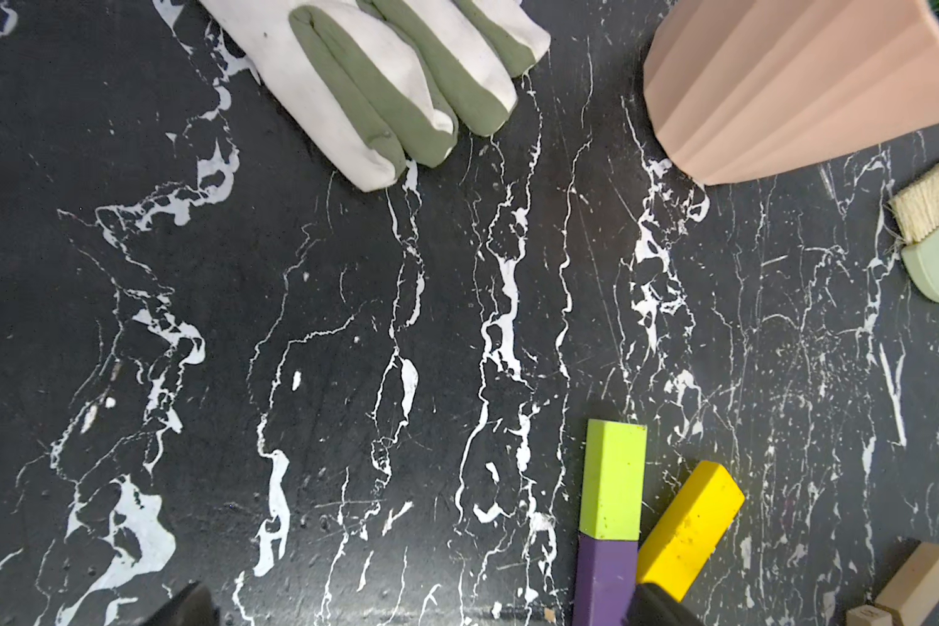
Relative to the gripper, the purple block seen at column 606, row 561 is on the right.
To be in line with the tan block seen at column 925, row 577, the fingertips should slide 37 centimeters right.
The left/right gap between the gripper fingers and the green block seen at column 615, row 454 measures 10 centimeters right.
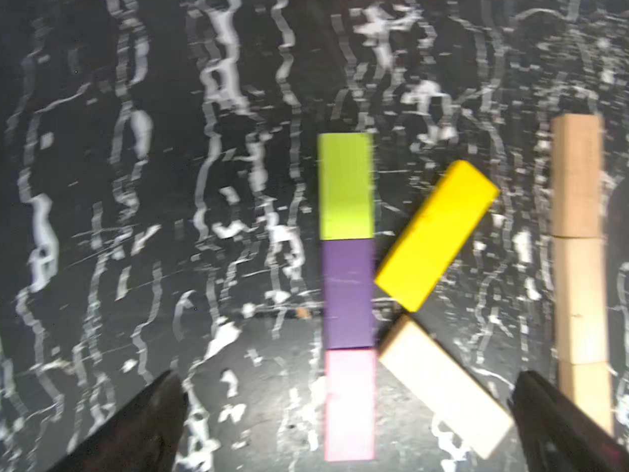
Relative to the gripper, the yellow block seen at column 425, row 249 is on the right.
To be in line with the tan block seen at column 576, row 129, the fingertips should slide 15 centimeters right.
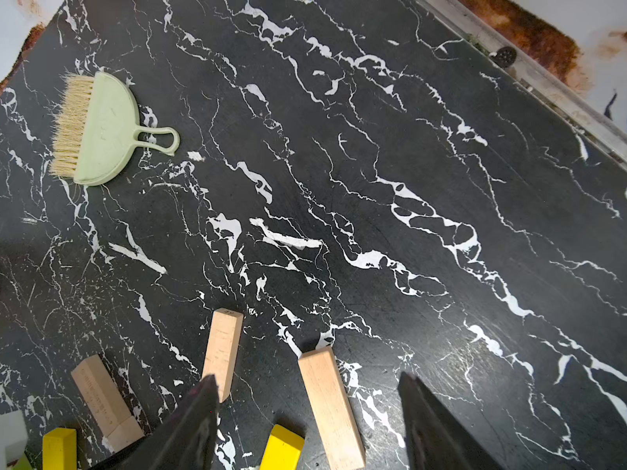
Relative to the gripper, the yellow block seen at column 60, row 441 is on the left.
